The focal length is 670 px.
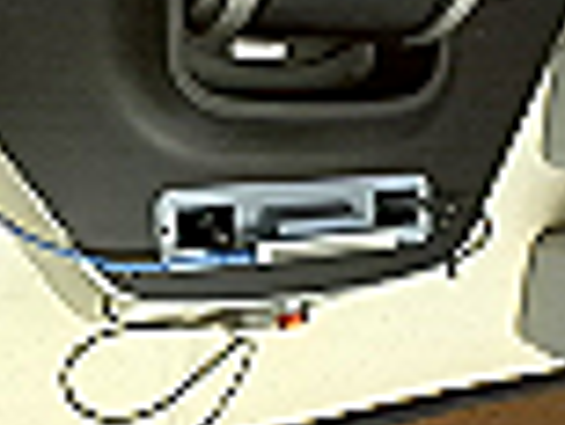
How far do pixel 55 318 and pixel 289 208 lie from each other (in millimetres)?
422

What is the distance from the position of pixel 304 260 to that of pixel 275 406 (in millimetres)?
521

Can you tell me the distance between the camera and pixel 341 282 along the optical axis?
0.52 meters

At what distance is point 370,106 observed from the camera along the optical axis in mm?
487

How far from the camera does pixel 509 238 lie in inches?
43.01

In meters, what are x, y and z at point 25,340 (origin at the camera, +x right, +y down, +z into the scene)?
(-0.303, 0.152, 0.763)

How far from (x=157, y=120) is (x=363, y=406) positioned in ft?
2.39

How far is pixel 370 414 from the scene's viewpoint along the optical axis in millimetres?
1050

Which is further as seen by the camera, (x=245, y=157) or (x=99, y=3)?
(x=245, y=157)

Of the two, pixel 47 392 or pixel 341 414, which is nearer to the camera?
pixel 47 392

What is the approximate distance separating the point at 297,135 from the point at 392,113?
0.247 feet

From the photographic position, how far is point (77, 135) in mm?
414

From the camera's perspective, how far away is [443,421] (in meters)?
1.10

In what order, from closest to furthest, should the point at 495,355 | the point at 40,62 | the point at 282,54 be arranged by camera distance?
the point at 40,62, the point at 282,54, the point at 495,355

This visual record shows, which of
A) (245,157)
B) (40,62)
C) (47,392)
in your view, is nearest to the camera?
(40,62)

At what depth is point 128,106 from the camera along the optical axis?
0.42 metres

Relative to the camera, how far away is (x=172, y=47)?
408mm

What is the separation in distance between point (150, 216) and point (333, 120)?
15.3cm

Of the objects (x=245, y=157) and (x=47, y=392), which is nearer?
(x=245, y=157)

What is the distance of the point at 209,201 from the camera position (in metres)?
0.46

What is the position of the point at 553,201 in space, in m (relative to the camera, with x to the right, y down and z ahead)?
(0.444, -0.017, 1.120)

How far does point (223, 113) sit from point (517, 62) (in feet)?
0.95

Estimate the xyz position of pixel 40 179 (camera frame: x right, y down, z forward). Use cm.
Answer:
(-15.0, -2.0, 40.7)
